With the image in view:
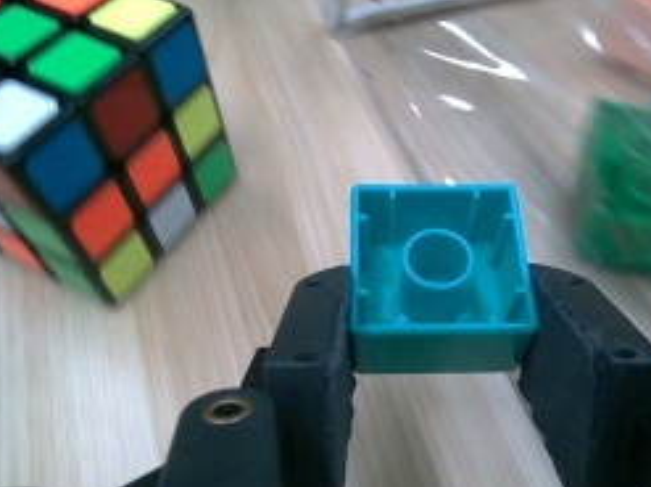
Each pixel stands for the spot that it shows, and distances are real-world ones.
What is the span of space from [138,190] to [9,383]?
57 mm

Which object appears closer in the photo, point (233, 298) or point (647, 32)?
point (233, 298)

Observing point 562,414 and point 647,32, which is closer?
point 562,414

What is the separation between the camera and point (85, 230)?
0.14m

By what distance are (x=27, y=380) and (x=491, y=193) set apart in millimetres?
123

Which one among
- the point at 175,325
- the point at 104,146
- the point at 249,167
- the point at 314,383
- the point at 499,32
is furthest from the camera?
the point at 499,32

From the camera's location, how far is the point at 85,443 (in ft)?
0.46

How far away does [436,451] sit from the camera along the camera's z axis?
0.433 ft

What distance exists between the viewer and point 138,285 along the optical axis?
163mm

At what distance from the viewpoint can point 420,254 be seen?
0.316ft

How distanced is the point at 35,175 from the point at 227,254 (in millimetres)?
58

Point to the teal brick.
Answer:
[441,277]

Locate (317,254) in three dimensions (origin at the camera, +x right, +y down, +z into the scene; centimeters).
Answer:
(-0.2, 0.3, 16.7)

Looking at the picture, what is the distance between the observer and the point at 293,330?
0.260ft

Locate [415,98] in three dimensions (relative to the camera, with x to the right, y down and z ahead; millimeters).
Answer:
(32, -51, 204)

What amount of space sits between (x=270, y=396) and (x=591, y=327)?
4.3 cm

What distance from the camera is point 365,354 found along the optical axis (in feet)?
0.30

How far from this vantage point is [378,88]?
208 mm
